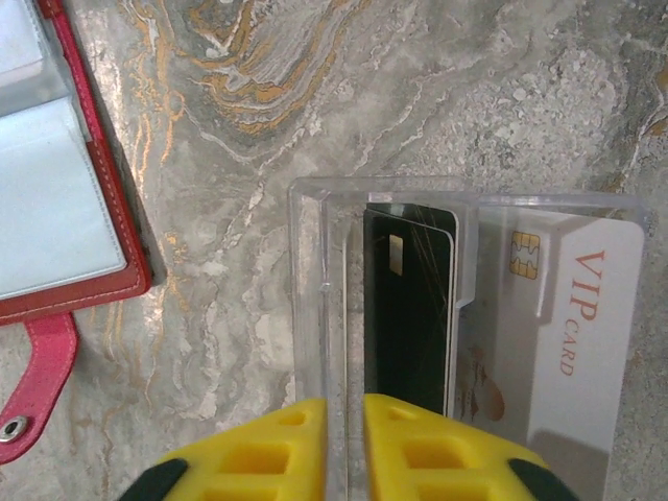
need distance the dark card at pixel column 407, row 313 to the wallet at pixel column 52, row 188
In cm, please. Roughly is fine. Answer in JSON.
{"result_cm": 13}
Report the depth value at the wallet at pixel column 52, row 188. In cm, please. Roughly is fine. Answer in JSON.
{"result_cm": 15}
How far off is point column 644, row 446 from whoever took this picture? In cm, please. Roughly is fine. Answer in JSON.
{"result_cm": 16}
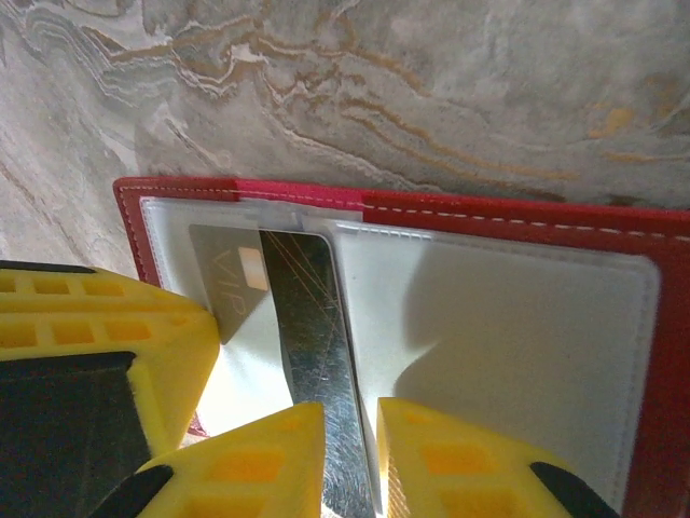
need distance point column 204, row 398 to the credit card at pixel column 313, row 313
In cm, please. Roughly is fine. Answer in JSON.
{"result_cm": 8}
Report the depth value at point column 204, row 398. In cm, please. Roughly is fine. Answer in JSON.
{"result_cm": 16}
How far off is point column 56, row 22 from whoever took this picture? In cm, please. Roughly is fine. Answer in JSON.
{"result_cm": 13}
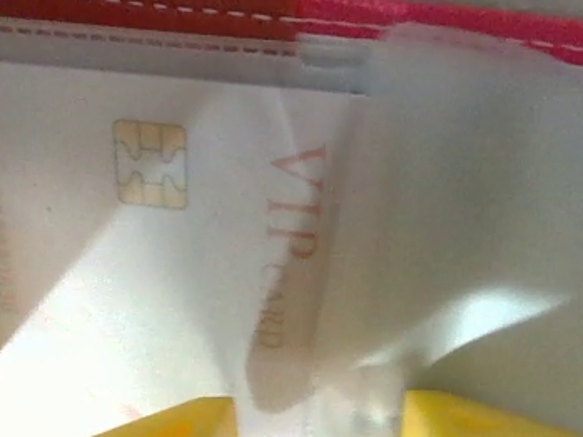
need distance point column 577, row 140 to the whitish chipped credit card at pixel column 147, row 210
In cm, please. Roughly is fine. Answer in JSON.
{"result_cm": 5}
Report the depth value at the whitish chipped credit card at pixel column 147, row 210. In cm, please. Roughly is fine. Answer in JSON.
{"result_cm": 8}
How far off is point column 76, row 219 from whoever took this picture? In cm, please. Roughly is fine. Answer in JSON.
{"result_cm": 9}
